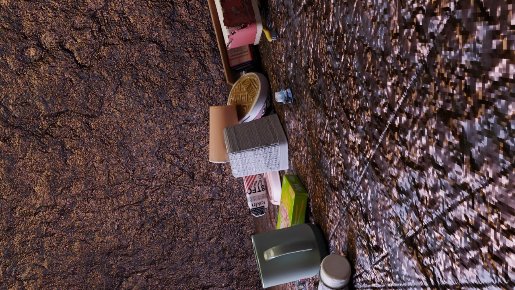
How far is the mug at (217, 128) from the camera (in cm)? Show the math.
Edge pixels: (224, 105), (223, 162)
True size: about 12.8 cm
Apparent size = sqrt((224 - 223)^2 + (162 - 105)^2) = 57 px
Focal length: about 370 px
Depth = focal length * true size / apparent size = 370 * 12.8 / 57 = 83.1 cm
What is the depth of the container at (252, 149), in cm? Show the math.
Edge pixels: (228, 153), (287, 140)
True size: about 12.2 cm
Apparent size = sqrt((287 - 228)^2 + (153 - 140)^2) = 60 px
Depth = focal length * true size / apparent size = 370 * 12.2 / 60 = 75.2 cm
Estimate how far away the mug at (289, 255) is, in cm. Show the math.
Edge pixels: (256, 262), (325, 245)
True size: about 11.0 cm
Apparent size = sqrt((325 - 256)^2 + (262 - 245)^2) = 71 px
Depth = focal length * true size / apparent size = 370 * 11.0 / 71 = 57.3 cm
